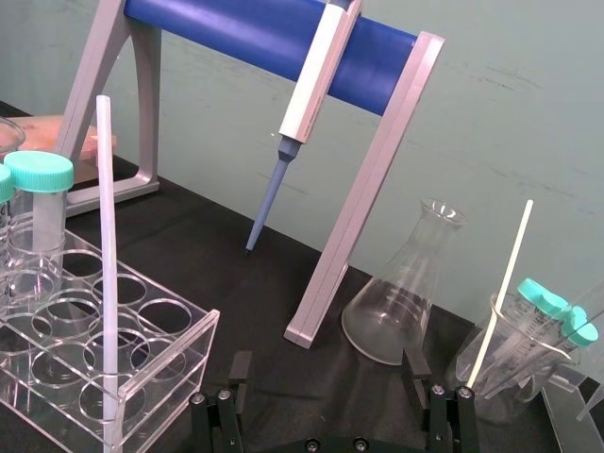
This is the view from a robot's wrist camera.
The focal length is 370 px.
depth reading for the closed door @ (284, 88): closed door not found
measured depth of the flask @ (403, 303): 33.1 cm
